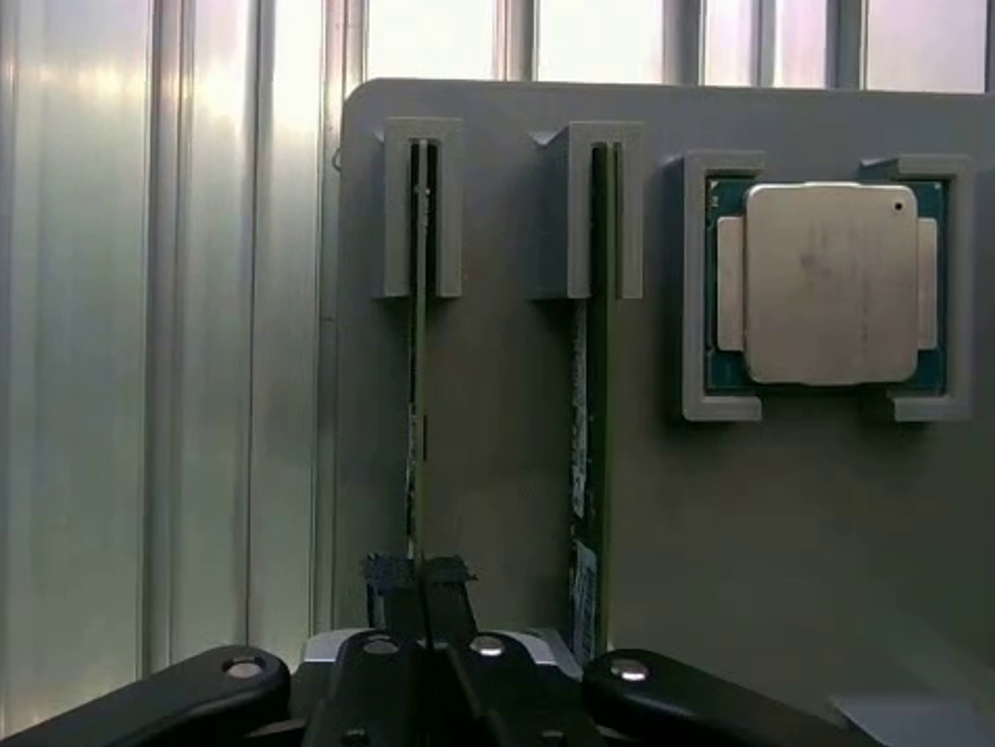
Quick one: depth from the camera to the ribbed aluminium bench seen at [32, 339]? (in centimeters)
18.8 cm
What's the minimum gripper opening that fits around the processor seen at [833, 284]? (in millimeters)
52 mm
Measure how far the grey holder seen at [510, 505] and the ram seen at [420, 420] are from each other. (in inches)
1.4 in
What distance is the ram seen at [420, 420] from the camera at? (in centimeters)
16.7 cm
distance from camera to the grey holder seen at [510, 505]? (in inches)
7.3 in
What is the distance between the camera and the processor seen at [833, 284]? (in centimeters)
17.4 cm
